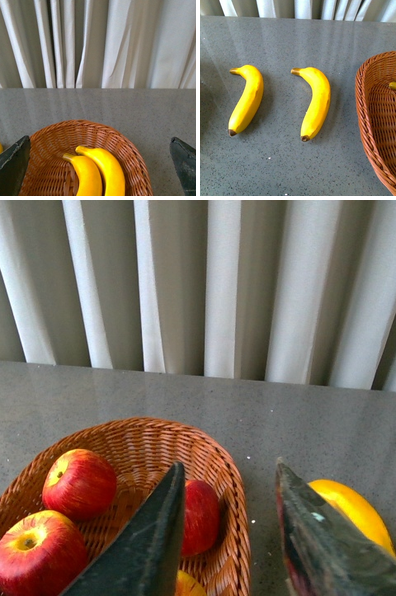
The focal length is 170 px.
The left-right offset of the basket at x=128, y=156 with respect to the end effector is 7.0 centimetres right.
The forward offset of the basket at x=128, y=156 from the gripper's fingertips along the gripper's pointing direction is 14.6 centimetres.
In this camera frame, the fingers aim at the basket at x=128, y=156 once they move down.
